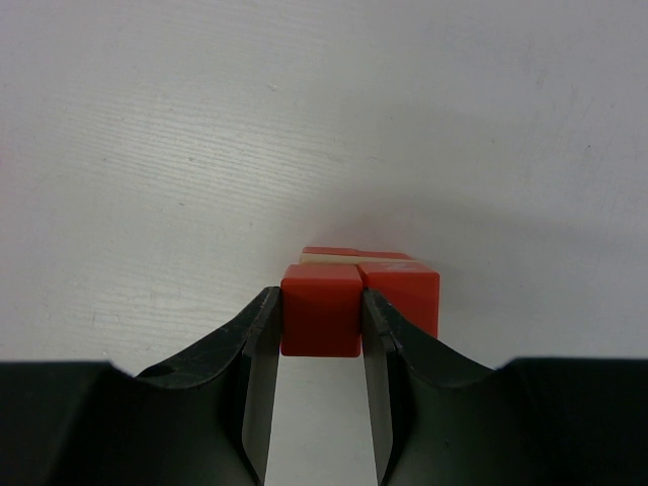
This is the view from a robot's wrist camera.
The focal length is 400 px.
**Please tell me the depth of the wood block tower near (403,292) as seen from the camera.
A) 15.4 centimetres
B) 8.8 centimetres
C) 47.5 centimetres
D) 27.1 centimetres**
A

**Which one is closer up, the red cube near (321,315) or pixel (46,349)?
A) pixel (46,349)
B) the red cube near (321,315)**
B

**Depth reading at pixel (109,307)?
A) 22.8 centimetres
B) 64.4 centimetres
C) 13.6 centimetres
D) 38.3 centimetres**
A

**How far from the camera would you say pixel (487,295) is?
A) 37.1 centimetres
B) 23.2 centimetres**
B

**The red cube near (321,315) is how far from the wood block tower near (403,292)?
A) 0.7 centimetres
B) 1.6 centimetres
C) 3.4 centimetres**
C

**Tell me how far into the scene pixel (267,186) sits, measured from the camera.
A) 22.3 centimetres
B) 41.8 centimetres**
A

**What is the distance between the camera and pixel (186,138)?
A) 21.9 centimetres
B) 32.3 centimetres**
A

**camera to pixel (179,200) distance pls
A) 33.0 centimetres
B) 15.1 centimetres
C) 48.9 centimetres
D) 22.3 centimetres**
D

